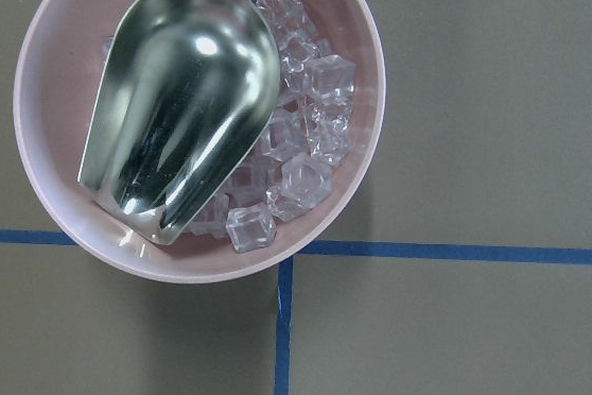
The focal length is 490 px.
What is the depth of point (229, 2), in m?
0.248
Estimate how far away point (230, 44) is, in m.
0.252
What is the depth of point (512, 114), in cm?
32.8
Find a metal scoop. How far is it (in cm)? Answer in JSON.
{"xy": [187, 96], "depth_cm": 26.8}
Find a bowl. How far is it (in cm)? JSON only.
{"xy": [59, 64], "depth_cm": 29.6}
